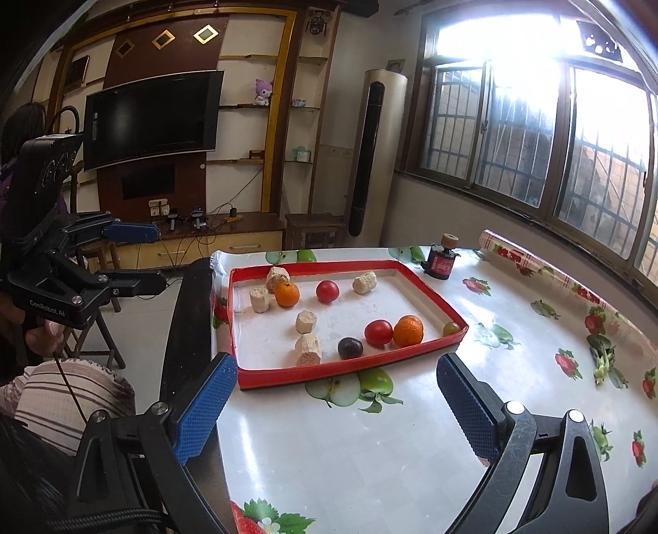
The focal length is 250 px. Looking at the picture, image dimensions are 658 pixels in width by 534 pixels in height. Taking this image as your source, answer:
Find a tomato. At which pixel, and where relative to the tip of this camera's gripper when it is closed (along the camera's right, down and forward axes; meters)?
(378, 332), offset (0.050, 0.021, 0.162)

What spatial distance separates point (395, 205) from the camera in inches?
86.59

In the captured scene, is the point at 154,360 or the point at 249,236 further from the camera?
the point at 249,236

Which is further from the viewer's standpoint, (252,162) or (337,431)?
(252,162)

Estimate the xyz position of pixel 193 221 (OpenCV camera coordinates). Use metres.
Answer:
(-1.075, -0.470, 1.666)

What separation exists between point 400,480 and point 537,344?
1.158 ft

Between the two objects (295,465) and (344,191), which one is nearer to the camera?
(295,465)

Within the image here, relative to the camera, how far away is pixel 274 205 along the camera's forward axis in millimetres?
2100

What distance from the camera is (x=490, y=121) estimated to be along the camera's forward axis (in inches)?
51.42

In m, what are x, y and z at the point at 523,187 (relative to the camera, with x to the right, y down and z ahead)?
(1.254, -0.642, 1.259)

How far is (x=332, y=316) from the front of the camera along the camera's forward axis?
341 mm

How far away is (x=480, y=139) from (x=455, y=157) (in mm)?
395

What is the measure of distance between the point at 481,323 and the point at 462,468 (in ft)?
0.868

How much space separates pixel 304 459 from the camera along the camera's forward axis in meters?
0.171

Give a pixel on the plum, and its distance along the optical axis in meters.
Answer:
(350, 347), 0.267 meters

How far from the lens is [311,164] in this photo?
1.961 metres

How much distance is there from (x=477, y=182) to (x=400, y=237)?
0.871 metres

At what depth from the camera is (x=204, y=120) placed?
4.702 ft

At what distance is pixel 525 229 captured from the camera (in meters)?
1.138
